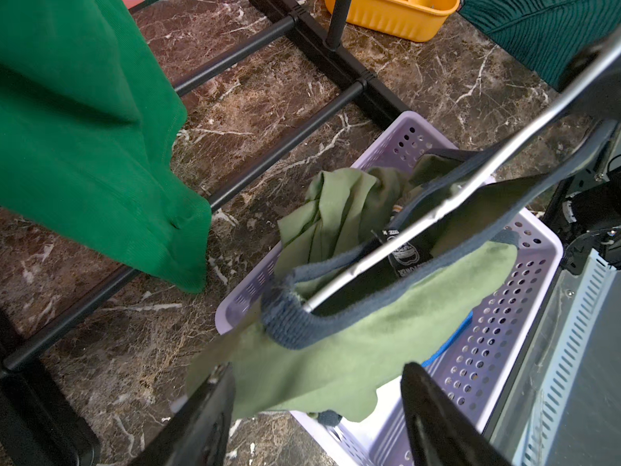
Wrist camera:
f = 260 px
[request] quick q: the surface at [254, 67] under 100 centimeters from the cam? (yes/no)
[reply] Yes.
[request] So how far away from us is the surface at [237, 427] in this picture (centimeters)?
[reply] It's 29.3 centimeters away.
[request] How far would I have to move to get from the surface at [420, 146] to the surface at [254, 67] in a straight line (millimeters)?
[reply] They're about 290 millimeters apart.
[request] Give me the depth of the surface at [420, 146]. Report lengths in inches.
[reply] About 14.2 inches.
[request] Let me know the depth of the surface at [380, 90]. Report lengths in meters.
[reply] The surface at [380, 90] sits about 0.402 meters away.
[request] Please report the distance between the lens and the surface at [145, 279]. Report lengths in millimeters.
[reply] Approximately 321 millimeters.
